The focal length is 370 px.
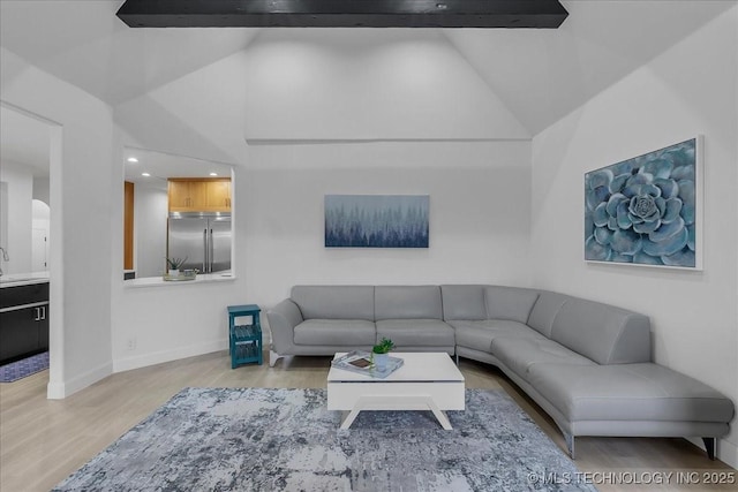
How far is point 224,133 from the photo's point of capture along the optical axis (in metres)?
4.40

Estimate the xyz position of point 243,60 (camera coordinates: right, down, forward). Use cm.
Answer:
(-153, -227, 453)

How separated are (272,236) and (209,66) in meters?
2.07

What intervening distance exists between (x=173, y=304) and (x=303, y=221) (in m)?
1.74

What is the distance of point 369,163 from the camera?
15.4 feet

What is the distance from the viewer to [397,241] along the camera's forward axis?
4.62 m

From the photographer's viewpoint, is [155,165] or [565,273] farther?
[155,165]

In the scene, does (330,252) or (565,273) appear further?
(330,252)

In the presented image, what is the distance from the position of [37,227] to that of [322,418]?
261 inches

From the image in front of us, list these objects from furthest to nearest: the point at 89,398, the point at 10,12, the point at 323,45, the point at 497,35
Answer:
the point at 323,45 → the point at 497,35 → the point at 89,398 → the point at 10,12

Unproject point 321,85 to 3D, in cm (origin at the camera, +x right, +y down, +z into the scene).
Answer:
(-59, -197, 455)

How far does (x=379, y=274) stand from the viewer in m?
4.69

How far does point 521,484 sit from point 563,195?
2951 mm

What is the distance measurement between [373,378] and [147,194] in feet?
20.7

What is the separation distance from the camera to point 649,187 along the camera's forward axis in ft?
8.89

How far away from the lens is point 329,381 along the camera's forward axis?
2.48 meters

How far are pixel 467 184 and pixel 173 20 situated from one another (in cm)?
345

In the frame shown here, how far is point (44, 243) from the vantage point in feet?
20.9

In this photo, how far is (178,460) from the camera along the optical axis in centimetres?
216

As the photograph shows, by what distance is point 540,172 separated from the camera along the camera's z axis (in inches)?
175

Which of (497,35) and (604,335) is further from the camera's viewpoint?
(497,35)

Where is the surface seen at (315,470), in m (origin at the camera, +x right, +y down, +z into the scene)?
(-0.30, 1.26, 2.07)

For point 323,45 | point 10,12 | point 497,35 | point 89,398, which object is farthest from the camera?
point 323,45
